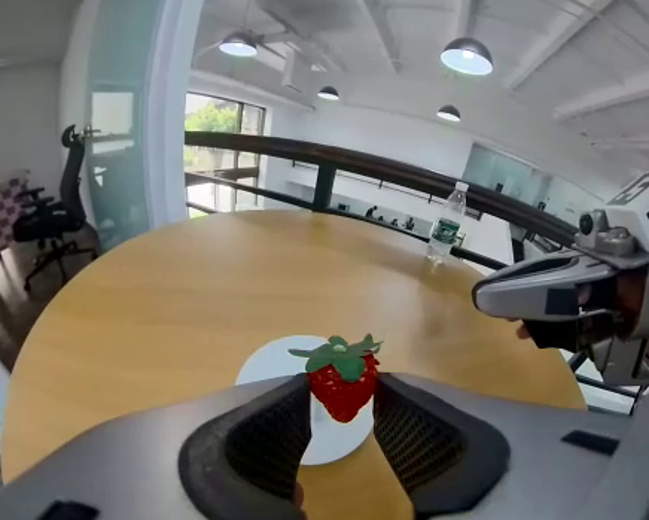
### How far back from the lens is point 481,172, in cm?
504 centimetres

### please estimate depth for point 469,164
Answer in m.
5.07 metres

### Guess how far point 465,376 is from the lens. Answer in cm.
27 centimetres

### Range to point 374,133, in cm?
550 centimetres

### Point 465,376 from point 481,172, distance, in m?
6.74 metres

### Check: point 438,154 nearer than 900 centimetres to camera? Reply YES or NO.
YES

